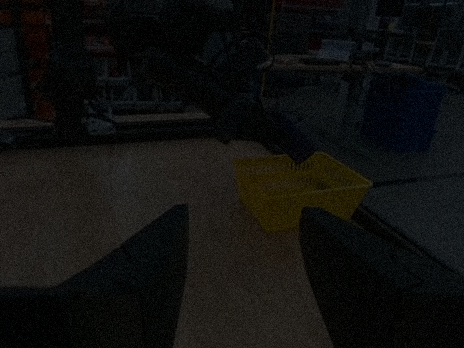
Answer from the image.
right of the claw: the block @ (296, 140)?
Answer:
Yes
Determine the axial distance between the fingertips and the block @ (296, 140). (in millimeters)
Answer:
About 332 mm
